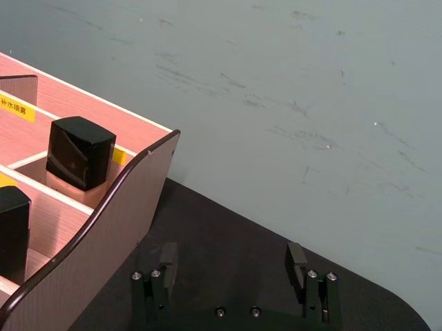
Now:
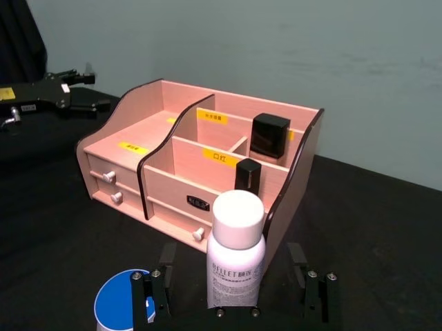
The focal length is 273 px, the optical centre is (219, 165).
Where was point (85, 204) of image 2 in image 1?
out of view
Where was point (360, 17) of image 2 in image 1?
[245, 38]
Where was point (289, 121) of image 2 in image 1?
[114, 136]
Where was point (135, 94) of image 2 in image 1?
out of view
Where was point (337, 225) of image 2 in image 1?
[173, 286]
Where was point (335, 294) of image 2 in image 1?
on the gripper
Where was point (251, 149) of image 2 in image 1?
[48, 170]
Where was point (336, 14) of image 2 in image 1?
[221, 27]
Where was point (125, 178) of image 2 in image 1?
out of view
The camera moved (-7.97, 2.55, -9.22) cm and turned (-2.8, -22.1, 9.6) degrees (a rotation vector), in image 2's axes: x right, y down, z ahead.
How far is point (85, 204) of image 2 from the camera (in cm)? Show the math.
Same point in image 1: out of view, so can't triangulate
Depth ≈ 39.7 cm
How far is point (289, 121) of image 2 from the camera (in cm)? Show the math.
Same point in image 1: (114, 136)
Lens distortion: small
With the camera's turn undone = (114, 136) rotated by (2.8, 22.1, -9.6) degrees = (219, 133)
Parallax in x = 219 - 289 = -70 px
Pixels from centre = 219 - 219 = 0 px
Depth = (focal length × move right - pixels from centre × move ahead) / parallax = (273 × (-7.97) - 0 × (-9.22)) / (-70) = (-2175.81 - 0) / (-70) = -2175.81 / (-70) = 31.1 cm
